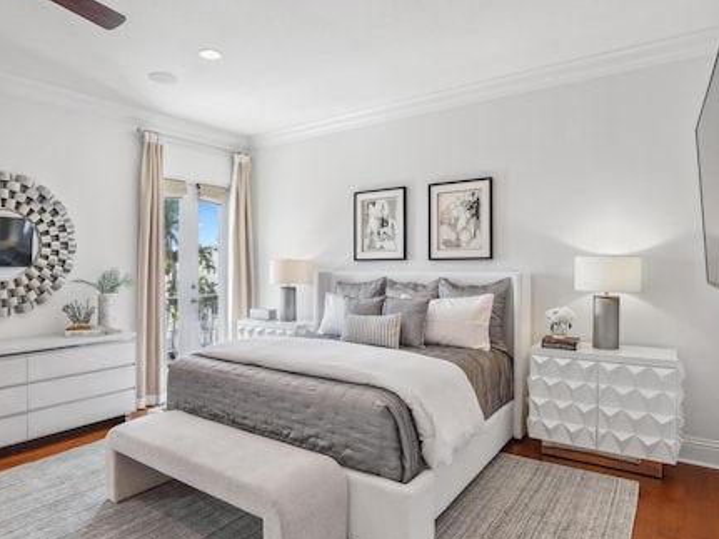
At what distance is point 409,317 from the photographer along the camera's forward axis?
372cm

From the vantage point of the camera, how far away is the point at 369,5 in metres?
2.76

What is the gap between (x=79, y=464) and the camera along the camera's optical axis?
3172 mm

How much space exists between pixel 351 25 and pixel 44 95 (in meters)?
2.62

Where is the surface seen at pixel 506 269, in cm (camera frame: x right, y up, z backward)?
(118, 0, -405)

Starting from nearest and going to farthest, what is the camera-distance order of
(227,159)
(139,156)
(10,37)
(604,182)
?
(10,37), (604,182), (139,156), (227,159)

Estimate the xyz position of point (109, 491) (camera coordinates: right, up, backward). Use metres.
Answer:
(-1.41, -1.24, -2.69)

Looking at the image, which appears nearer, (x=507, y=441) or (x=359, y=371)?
(x=359, y=371)

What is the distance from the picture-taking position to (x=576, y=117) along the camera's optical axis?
373 centimetres

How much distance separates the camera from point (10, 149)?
3636 millimetres

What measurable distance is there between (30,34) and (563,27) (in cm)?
333

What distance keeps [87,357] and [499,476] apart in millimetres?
3105

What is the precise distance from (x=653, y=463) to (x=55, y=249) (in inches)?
181

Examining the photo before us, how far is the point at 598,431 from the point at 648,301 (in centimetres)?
97

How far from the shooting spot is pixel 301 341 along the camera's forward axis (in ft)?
11.0

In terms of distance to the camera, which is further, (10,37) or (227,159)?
(227,159)

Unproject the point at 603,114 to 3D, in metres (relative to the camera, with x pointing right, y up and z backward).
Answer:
(1.75, 1.12, -3.63)

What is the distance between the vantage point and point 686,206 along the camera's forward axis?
3.37m

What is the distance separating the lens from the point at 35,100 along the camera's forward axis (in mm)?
3770

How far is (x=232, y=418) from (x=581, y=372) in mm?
2218

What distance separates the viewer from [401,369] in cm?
259

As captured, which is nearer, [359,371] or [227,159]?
[359,371]

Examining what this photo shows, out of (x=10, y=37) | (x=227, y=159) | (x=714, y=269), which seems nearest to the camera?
(x=714, y=269)
